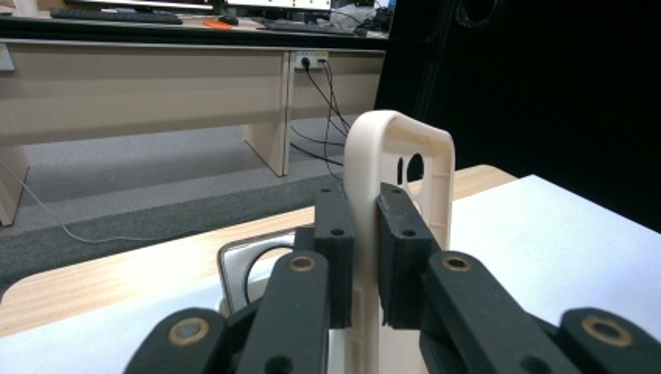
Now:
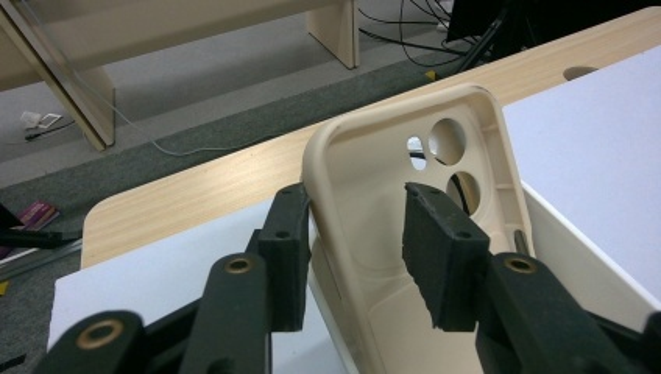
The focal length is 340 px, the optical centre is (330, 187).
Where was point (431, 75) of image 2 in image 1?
hidden
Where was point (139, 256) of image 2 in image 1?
[64, 326]
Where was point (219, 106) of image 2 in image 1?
[145, 197]
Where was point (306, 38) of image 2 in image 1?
[242, 144]
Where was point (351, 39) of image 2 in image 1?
[282, 151]
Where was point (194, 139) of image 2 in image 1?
[111, 227]
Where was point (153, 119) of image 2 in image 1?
[68, 202]
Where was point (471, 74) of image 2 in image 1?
hidden
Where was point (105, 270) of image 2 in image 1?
[26, 338]
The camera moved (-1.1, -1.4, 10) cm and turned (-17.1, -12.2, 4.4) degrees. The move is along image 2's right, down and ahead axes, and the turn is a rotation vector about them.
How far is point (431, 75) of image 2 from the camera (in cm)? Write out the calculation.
Match in image 1: hidden, so can't triangulate
Depth ≈ 159.7 cm
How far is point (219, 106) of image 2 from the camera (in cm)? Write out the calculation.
Match in image 1: (145, 197)
Lens distortion: small
With the camera's turn undone = (145, 197) rotated by (17.1, 12.2, -4.4) degrees = (224, 108)
Disparity in x = 224 - 219 = 5 px, too small to triangulate
Depth ≈ 161.2 cm
